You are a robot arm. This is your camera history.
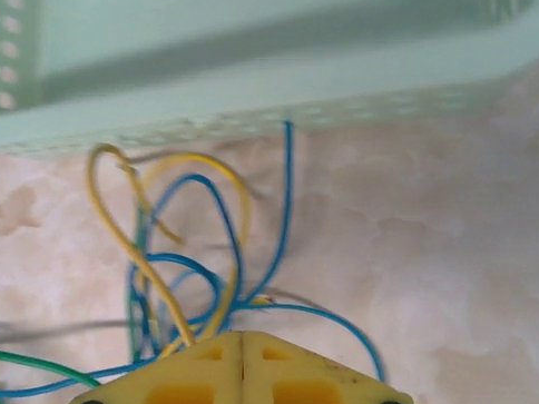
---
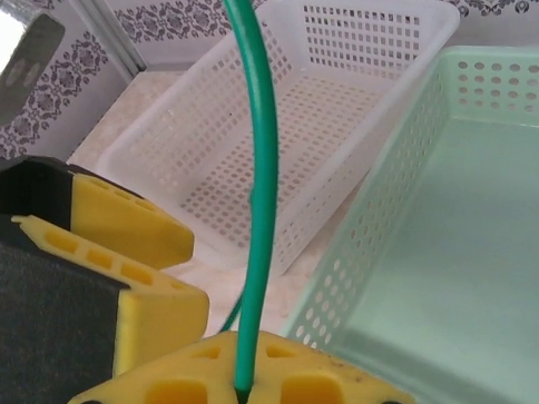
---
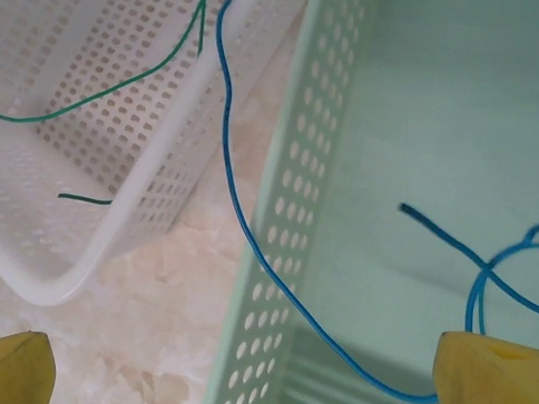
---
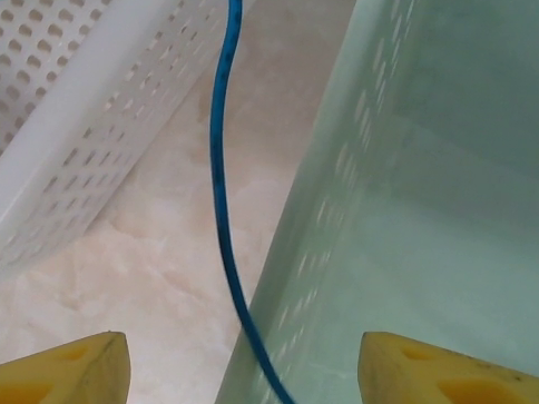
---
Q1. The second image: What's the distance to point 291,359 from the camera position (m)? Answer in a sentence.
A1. Point 291,359 is at a depth of 0.078 m.

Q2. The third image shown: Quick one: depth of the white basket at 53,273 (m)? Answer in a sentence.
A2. The range from the camera to the white basket at 53,273 is 0.225 m.

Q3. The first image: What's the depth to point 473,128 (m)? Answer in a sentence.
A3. Along the camera's viewing axis, point 473,128 is 0.163 m out.

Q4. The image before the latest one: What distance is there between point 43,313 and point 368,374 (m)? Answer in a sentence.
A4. Measured in 3D, the distance from point 43,313 to point 368,374 is 0.261 m.

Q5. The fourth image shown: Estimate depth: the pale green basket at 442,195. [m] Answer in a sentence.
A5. The pale green basket at 442,195 is at a depth of 0.172 m.

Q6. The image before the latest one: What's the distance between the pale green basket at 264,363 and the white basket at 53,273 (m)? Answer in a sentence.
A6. distance from the pale green basket at 264,363 to the white basket at 53,273 is roughly 0.126 m

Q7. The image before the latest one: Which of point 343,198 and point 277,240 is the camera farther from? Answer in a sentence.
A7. Comparing point 343,198 with point 277,240, the object at greater depth is point 343,198.

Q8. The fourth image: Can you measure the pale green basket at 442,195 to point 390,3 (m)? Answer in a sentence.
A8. The real-world distance between the pale green basket at 442,195 and point 390,3 is approximately 0.087 m.

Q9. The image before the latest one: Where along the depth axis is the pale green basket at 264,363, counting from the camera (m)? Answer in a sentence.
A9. The camera's distance to the pale green basket at 264,363 comes out to 0.253 m.

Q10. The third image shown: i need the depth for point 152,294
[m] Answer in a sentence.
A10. The picture puts point 152,294 at a depth of 0.318 m.

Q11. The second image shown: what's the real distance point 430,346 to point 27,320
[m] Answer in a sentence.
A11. The estimated distance from point 27,320 to point 430,346 is 0.316 m.

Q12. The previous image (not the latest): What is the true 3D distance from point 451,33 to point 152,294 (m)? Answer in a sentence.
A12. Point 451,33 and point 152,294 sit about 0.265 m from each other.

